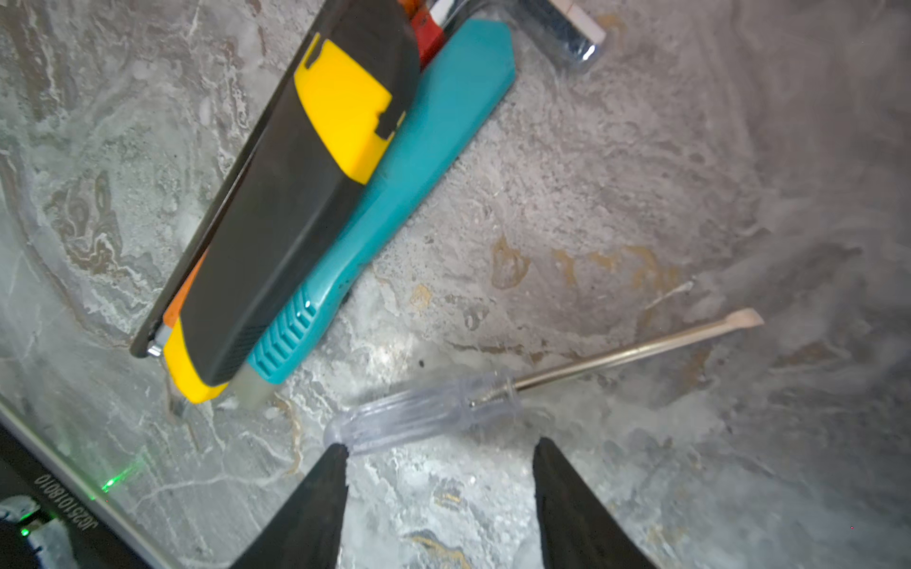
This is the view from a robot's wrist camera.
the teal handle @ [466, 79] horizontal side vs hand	right
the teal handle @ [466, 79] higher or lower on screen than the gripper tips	higher
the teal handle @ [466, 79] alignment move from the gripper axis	right: 1.2 centimeters and up: 9.5 centimeters
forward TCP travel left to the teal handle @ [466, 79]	5.3 centimeters
